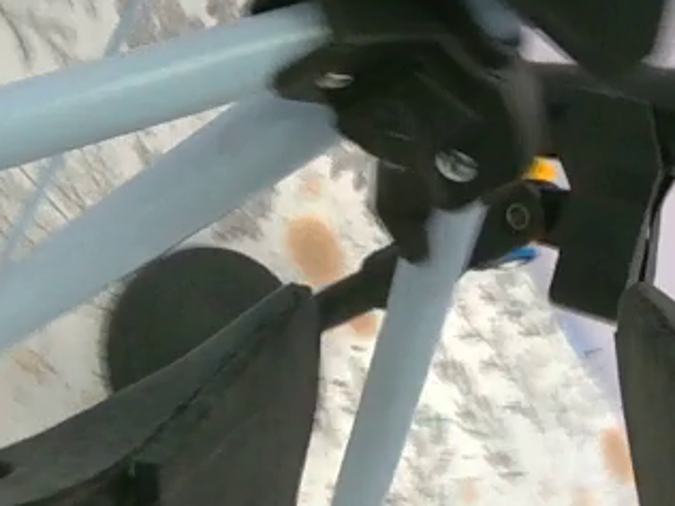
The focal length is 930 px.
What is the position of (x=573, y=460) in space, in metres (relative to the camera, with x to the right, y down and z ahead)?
(0.158, 0.137, 0.608)

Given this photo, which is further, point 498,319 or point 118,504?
point 498,319

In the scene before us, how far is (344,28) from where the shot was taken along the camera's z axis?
0.143m

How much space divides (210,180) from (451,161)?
61 millimetres

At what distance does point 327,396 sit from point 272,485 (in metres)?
0.361

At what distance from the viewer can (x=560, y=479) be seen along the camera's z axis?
591mm

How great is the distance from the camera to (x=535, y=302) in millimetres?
649

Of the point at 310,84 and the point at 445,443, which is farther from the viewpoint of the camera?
the point at 445,443

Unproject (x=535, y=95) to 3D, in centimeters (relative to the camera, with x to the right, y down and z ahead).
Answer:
(3.8, -3.0, 17.1)

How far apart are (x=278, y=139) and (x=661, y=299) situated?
0.093 meters

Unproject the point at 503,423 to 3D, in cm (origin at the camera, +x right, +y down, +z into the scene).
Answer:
(10.4, 10.5, 57.0)

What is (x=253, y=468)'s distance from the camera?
0.113 meters

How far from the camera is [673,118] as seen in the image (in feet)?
0.867

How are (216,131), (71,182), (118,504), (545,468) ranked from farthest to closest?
(545,468) → (71,182) → (216,131) → (118,504)

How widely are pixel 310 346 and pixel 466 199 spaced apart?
1.84 inches

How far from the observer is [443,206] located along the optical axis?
6.96 inches

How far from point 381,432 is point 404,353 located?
25mm

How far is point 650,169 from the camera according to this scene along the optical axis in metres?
0.270

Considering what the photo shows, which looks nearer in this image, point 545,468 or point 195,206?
point 195,206

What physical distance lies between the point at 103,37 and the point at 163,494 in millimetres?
415

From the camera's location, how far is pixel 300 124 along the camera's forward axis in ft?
0.621

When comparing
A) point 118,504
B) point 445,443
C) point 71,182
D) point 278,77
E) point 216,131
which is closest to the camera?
point 118,504

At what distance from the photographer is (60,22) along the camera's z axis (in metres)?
0.451
